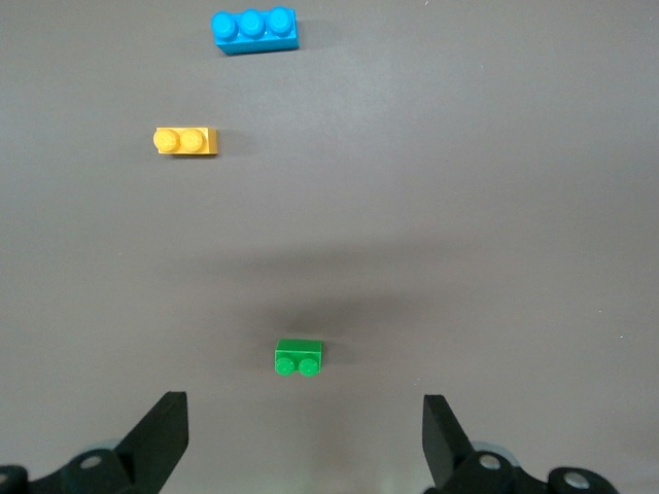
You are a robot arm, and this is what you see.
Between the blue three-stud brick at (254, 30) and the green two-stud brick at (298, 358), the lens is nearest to the blue three-stud brick.
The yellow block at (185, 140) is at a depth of 0.469 m.
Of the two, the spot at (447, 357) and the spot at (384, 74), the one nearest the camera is the spot at (384, 74).
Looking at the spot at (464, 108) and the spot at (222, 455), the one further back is the spot at (222, 455).
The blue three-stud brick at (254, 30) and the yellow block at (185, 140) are 0.146 m apart.
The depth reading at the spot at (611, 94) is 0.502 m.
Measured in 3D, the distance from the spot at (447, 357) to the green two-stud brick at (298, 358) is 0.219 m.
